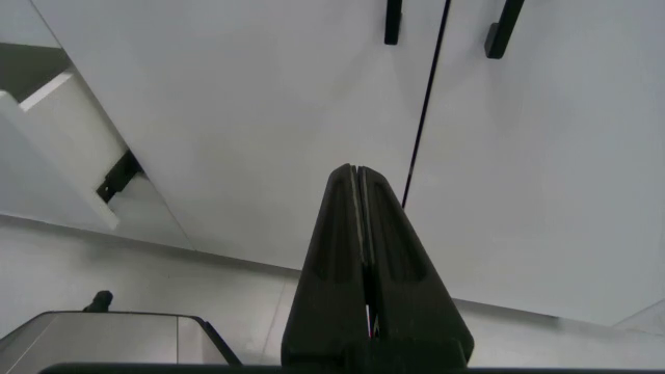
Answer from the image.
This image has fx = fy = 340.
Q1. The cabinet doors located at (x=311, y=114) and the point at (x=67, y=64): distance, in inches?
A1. approx 11.2 in

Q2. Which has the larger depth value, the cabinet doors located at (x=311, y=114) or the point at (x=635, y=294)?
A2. The point at (x=635, y=294) sits farther back.

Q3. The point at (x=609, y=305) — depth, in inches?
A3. Estimated at 20.4 in.

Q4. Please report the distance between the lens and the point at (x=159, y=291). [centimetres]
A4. 72.4 cm or so.

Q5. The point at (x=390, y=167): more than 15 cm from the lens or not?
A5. Yes.

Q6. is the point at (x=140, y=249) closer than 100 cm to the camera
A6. Yes.

